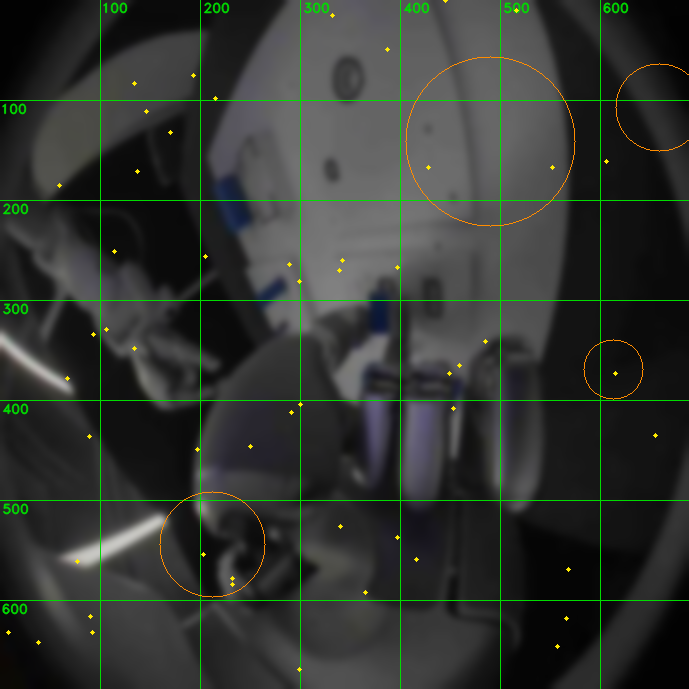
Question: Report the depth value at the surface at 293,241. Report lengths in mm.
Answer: 208 millimetres

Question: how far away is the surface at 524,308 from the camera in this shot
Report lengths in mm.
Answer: 91 millimetres

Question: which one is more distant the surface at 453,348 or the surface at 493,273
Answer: The surface at 453,348

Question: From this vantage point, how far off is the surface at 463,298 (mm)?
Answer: 110 millimetres

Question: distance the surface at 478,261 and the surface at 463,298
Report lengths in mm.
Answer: 20 millimetres

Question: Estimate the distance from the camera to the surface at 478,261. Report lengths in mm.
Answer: 99 millimetres

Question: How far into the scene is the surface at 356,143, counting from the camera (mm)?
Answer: 100 millimetres

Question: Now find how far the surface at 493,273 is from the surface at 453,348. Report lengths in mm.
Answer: 60 millimetres

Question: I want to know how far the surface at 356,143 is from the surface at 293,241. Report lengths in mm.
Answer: 125 millimetres

